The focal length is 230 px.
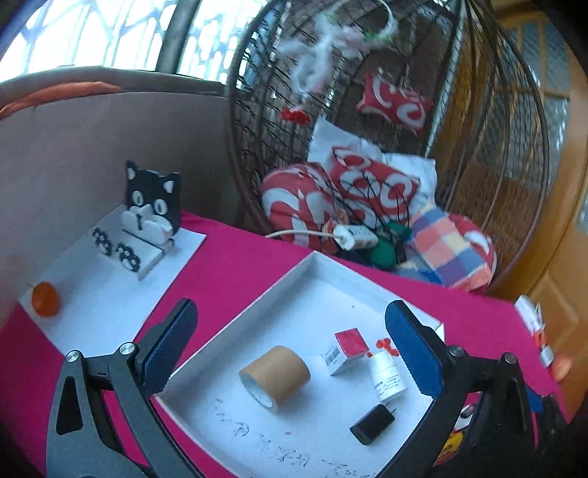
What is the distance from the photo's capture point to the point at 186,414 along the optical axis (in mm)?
149

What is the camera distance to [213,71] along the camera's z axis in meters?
0.810

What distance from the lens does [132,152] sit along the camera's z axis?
1.115ft

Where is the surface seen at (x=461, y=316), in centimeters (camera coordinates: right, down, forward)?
(37.0, 16.4, 36.8)

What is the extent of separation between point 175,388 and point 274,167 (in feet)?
2.064

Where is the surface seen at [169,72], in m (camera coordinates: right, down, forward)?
(-0.326, -0.453, 0.421)

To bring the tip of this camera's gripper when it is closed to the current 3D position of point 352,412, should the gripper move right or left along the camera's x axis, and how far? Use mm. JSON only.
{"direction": "right", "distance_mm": 69}

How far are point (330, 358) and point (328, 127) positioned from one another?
31.91 inches

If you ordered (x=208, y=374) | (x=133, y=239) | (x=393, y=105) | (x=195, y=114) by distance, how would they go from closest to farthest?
(x=208, y=374)
(x=133, y=239)
(x=195, y=114)
(x=393, y=105)

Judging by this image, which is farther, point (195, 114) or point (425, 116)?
point (425, 116)

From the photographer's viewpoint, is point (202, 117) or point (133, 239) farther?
point (202, 117)

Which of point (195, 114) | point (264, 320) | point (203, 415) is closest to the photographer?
point (203, 415)

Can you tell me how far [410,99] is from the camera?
69.5 cm

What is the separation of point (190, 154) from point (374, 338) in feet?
2.064

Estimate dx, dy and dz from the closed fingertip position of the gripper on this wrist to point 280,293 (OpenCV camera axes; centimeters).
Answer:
(-1.3, 3.6, 16.8)

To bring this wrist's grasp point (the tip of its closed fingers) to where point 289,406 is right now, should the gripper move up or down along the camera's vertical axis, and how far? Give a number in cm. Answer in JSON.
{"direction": "down", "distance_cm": 13.5}

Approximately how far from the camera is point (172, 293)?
264mm

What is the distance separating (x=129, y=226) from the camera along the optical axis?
298 mm

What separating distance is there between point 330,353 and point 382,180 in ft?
2.332

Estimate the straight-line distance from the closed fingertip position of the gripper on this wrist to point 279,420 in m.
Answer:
0.148

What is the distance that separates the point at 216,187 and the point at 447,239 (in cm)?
81.8

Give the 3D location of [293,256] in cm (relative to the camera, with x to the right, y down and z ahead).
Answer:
(0.5, 2.8, 39.8)

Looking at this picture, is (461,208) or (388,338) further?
(461,208)

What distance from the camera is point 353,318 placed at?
31.4cm

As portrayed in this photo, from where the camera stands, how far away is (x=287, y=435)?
159 mm

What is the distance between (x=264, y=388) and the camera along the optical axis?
0.159m

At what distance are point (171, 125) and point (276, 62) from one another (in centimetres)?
33.1
